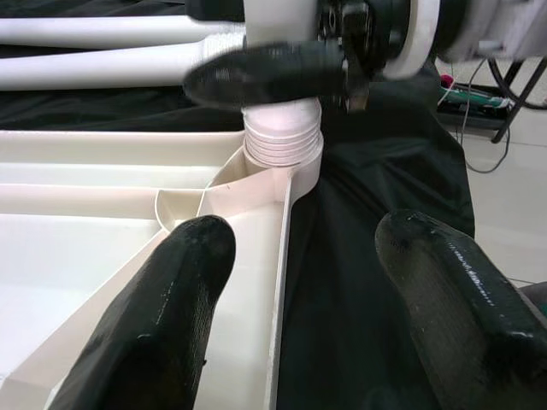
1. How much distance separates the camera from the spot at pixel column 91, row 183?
About 26cm.
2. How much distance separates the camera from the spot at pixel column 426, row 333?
About 8cm.
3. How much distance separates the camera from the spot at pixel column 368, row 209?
About 24cm.
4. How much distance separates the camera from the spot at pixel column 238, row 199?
About 23cm.
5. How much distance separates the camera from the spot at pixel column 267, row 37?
About 15cm.
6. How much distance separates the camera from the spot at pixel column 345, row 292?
About 21cm.
